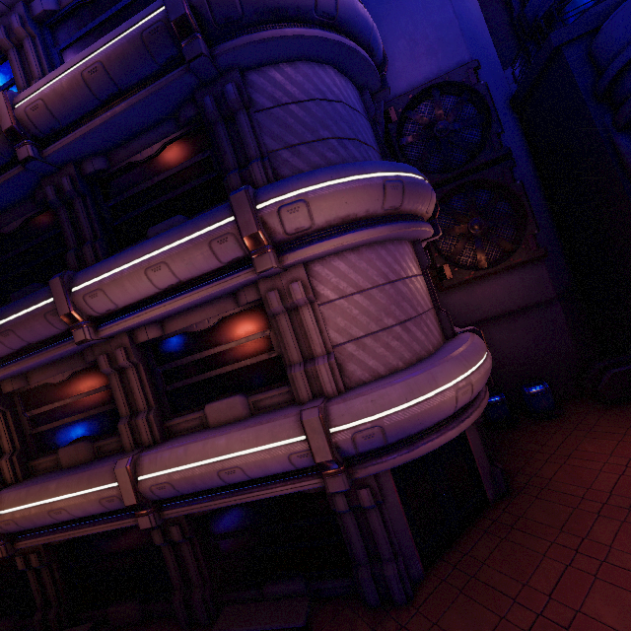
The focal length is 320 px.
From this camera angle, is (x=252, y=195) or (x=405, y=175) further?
(x=405, y=175)

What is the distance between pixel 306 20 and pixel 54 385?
38.7ft

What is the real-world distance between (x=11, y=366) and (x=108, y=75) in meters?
7.76

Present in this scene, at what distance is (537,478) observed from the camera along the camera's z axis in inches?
359

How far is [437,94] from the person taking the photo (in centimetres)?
1309

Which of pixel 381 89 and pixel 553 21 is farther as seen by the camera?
pixel 553 21

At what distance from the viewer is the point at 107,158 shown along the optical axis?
8.45 metres

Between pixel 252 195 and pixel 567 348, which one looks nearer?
pixel 252 195

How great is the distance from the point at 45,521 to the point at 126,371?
436 centimetres

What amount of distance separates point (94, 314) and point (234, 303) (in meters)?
3.39

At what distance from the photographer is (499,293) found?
44.7ft

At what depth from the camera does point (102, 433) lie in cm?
909

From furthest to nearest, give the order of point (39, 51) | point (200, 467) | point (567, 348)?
1. point (567, 348)
2. point (39, 51)
3. point (200, 467)

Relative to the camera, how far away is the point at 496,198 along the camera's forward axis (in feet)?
42.3

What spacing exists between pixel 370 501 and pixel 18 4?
15.4 metres

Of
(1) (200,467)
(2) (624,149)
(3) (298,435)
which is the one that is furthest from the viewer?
(2) (624,149)

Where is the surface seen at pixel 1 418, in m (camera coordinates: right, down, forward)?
(-9.34, 3.06, 9.38)

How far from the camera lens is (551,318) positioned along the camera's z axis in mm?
13219

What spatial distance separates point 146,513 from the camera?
24.2 ft

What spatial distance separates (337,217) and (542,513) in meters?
8.81

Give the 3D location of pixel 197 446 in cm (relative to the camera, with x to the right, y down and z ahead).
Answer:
(-264, 292, 706)

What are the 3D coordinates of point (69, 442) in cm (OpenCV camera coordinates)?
(-732, 377, 938)

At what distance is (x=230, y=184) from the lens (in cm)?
719
